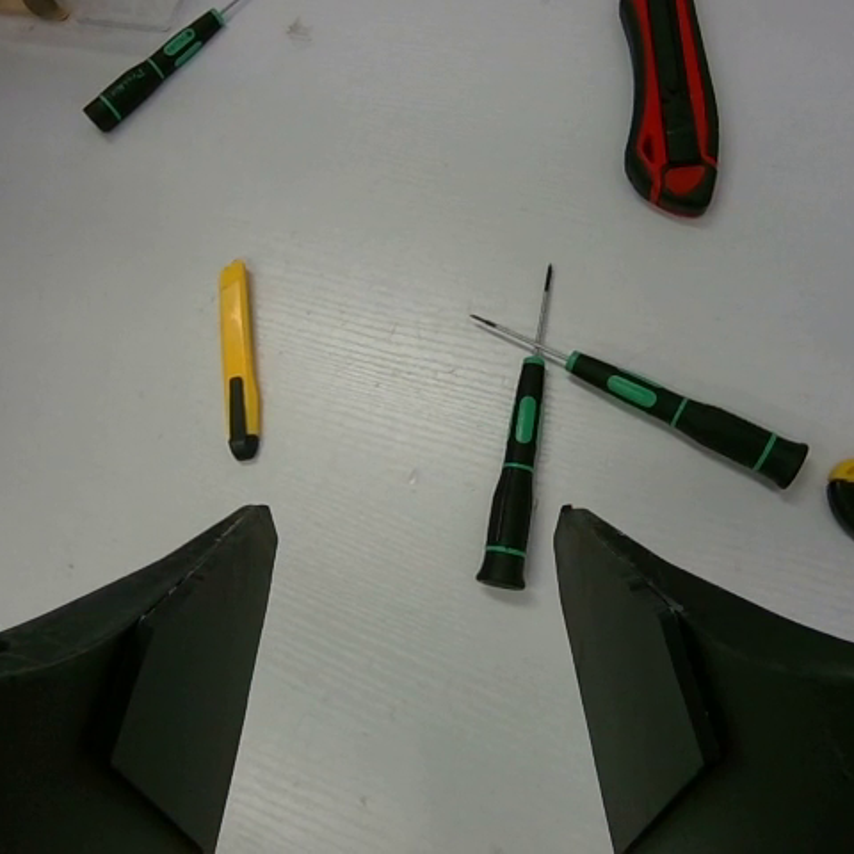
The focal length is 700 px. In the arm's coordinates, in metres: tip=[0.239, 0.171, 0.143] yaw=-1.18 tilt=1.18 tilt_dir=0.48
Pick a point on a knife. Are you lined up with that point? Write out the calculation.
Knife: pixel (235, 356)
Where the gripper would land if lowered straight down: (488, 581)
Error right in the picture ~ -0.116 m
Error up in the picture ~ 0.107 m
Picture right, in the arm's axes = (cos(yaw), sin(yaw)) = (cos(-1.18), sin(-1.18)) = (0.381, -0.925)
Picture up, in the arm's axes = (-sin(yaw), cos(yaw)) = (0.925, 0.381)
Move = error right * picture right + error up * picture up = -0.116 * (0.381, -0.925) + 0.107 * (0.925, 0.381) = (0.055, 0.148) m
New position = tip + move = (0.239, 0.171) + (0.055, 0.148) = (0.294, 0.319) m
Length of the move = sqrt(0.055**2 + 0.148**2) = 0.158 m
Lined up (within 0.02 m)? 0.158 >= 0.02, so no
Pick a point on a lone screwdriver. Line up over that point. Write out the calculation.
Lone screwdriver: pixel (152, 80)
Where the gripper would land if lowered straight down: (488, 581)
Error right in the picture ~ -0.185 m
Error up in the picture ~ 0.287 m
Picture right, in the arm's axes = (cos(yaw), sin(yaw)) = (cos(-1.18), sin(-1.18)) = (0.381, -0.925)
Picture up, in the arm's axes = (-sin(yaw), cos(yaw)) = (0.925, 0.381)
Move = error right * picture right + error up * picture up = -0.185 * (0.381, -0.925) + 0.287 * (0.925, 0.381) = (0.195, 0.280) m
New position = tip + move = (0.239, 0.171) + (0.195, 0.280) = (0.434, 0.451) m
Length of the move = sqrt(0.195**2 + 0.280**2) = 0.341 m
Lined up before the move (within 0.02 m)? 0.341 >= 0.02, so no
